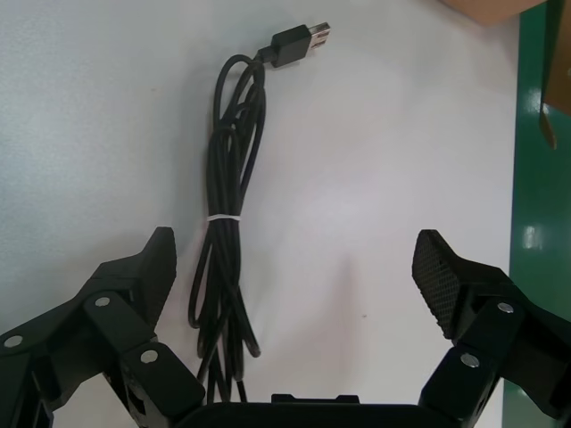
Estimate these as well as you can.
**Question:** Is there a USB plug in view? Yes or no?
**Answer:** yes

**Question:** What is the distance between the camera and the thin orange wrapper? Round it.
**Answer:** not in frame

